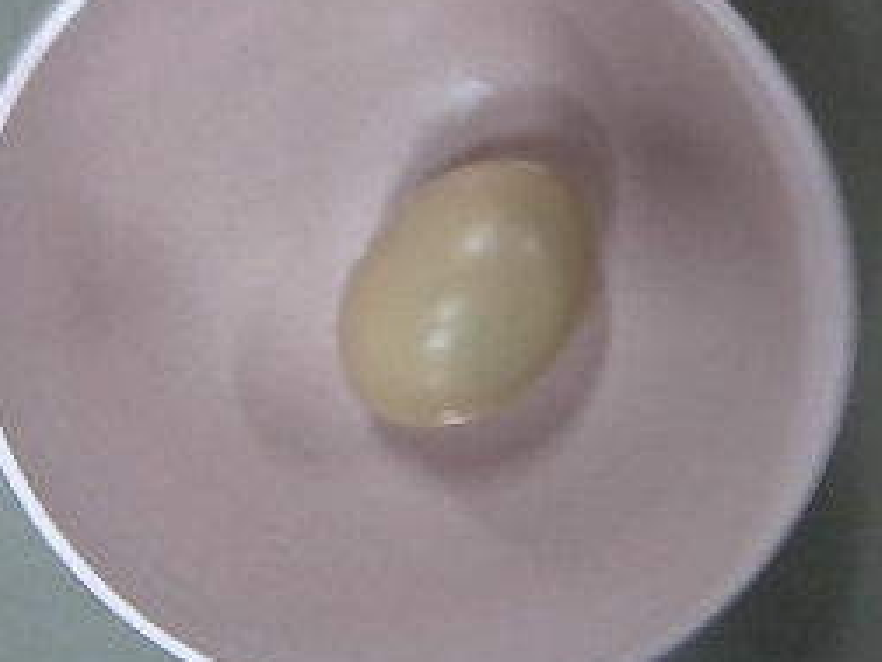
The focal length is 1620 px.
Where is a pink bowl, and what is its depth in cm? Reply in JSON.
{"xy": [334, 29], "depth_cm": 31.6}
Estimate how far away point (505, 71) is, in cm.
32.0
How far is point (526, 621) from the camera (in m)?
0.30
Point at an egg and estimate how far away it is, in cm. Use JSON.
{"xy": [467, 299], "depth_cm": 30.0}
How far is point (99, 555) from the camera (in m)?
0.29
